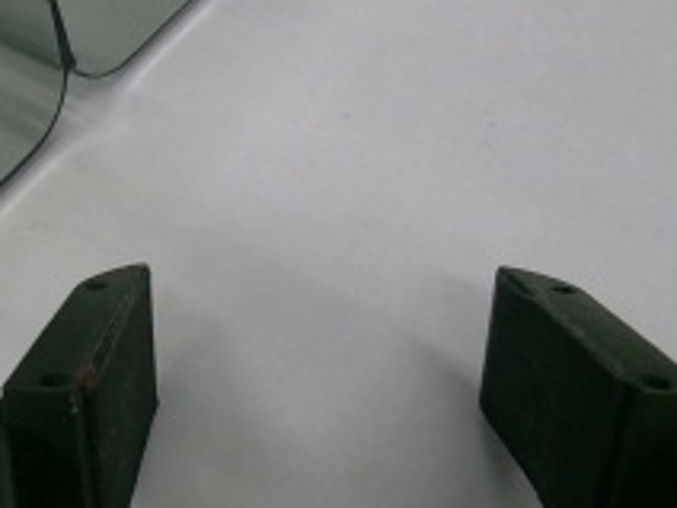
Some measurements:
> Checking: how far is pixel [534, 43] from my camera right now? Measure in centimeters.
About 15.7 cm.
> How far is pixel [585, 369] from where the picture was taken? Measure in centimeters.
About 7.1 cm.
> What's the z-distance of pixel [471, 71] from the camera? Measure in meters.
About 0.150 m.
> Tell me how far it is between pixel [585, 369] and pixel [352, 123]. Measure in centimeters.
About 8.0 cm.
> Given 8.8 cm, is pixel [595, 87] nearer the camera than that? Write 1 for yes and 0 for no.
0
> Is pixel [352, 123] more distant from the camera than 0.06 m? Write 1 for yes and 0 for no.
1
